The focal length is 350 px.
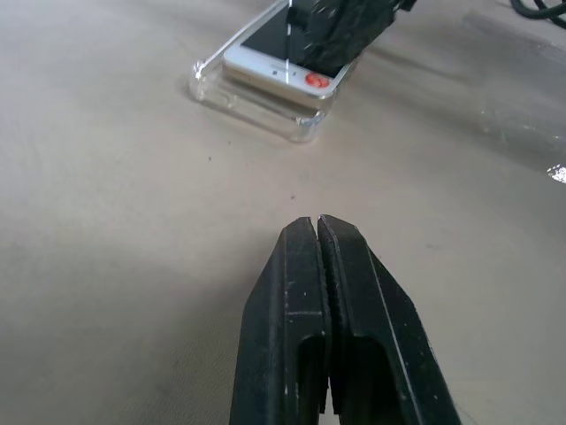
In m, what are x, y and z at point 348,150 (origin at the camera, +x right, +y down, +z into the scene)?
(0.027, -0.027, 0.147)

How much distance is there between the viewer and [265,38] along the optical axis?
0.17m

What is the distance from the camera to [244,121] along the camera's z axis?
145 millimetres

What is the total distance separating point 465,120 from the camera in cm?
18.2

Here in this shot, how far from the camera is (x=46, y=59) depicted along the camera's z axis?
142 millimetres

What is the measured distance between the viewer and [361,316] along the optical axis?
0.06 m

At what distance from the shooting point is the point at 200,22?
18.7 cm

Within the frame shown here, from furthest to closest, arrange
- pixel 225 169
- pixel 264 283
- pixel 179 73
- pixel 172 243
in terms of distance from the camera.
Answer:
pixel 179 73 → pixel 225 169 → pixel 172 243 → pixel 264 283

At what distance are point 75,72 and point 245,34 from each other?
7.8 cm

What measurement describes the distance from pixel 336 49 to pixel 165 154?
0.09 metres

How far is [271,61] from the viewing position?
6.20 inches

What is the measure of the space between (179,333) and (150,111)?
9.0 cm

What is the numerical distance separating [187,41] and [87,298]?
0.451ft

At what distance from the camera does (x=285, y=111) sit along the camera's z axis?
0.501 feet

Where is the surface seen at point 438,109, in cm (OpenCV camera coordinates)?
(8.3, -5.6, 18.4)

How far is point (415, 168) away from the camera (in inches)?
5.88

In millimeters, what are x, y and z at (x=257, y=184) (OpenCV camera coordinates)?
(-9, -10, 125)

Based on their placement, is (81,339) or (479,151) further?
(479,151)

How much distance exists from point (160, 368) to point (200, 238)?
3.8 centimetres

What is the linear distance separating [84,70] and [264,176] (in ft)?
0.30

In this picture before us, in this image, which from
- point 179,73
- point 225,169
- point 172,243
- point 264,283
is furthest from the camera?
point 179,73

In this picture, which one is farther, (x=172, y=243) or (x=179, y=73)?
(x=179, y=73)

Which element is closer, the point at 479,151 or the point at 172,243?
the point at 172,243
